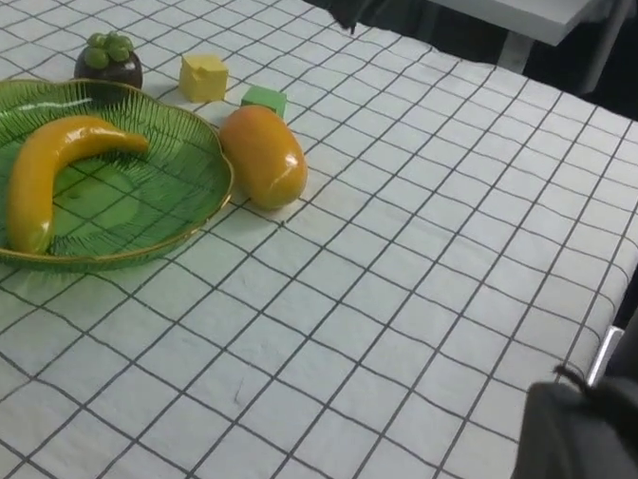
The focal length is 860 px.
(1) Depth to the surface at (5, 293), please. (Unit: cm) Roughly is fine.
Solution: The camera is 59 centimeters from the surface at (5, 293).
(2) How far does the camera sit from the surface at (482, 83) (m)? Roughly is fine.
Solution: Roughly 1.02 meters from the viewpoint.
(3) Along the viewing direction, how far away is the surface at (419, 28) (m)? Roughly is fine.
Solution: The surface at (419, 28) sits about 1.37 meters away.
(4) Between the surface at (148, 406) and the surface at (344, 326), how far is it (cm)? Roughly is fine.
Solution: About 16 centimeters apart.
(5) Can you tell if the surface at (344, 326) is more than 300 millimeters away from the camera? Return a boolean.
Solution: True
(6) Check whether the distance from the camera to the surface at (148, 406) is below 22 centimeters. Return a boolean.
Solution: False
